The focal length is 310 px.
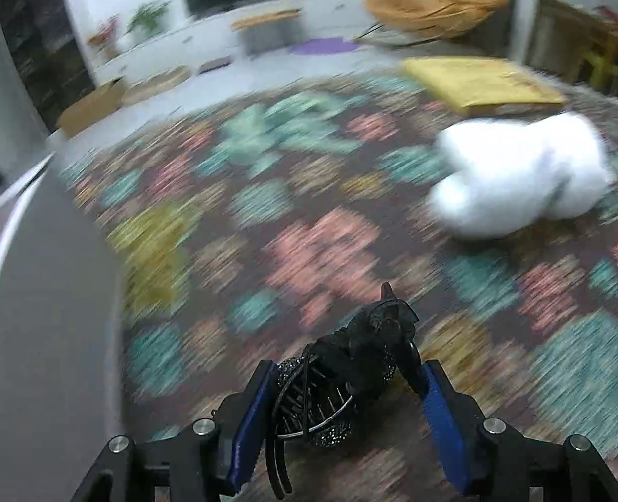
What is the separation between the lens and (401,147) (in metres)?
0.216

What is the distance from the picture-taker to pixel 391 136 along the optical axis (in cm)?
22.5

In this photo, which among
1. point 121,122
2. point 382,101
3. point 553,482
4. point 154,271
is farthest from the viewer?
point 121,122

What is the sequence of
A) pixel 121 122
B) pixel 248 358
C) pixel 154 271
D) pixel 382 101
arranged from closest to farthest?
pixel 248 358, pixel 154 271, pixel 382 101, pixel 121 122

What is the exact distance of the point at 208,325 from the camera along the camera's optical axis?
151mm

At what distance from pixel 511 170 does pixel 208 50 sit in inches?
103.08

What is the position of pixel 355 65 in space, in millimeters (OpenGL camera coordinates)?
(240, 1125, -1589)

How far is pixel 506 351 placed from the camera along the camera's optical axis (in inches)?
4.73

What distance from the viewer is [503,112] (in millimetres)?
240

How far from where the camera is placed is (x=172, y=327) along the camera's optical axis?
154mm

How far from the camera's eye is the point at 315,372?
4.27 inches

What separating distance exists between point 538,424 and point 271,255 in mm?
167

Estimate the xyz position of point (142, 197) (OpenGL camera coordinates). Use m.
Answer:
(-0.140, 0.048, -0.227)

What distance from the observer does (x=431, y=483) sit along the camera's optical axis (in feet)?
0.303

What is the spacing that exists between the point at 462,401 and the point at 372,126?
0.221 m

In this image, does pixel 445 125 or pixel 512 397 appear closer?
pixel 512 397

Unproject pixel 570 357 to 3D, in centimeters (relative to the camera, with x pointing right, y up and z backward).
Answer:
(13.6, -5.2, -10.9)

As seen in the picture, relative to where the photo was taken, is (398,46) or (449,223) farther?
(398,46)

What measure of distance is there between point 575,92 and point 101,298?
61.7 cm

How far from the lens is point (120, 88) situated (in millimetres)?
1877

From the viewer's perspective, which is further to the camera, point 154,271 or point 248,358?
point 154,271

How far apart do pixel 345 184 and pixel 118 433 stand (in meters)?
0.202

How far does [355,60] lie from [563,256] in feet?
6.352
